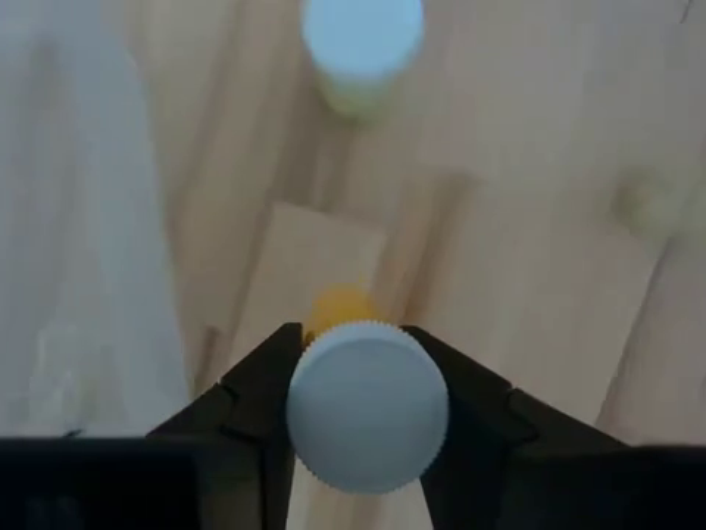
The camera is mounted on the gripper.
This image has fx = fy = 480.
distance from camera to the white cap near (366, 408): 3.0 in
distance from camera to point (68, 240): 6.4 in
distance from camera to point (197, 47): 6.3 in
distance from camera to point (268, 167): 6.5 in
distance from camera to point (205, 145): 6.4 in
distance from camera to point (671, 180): 6.8 in
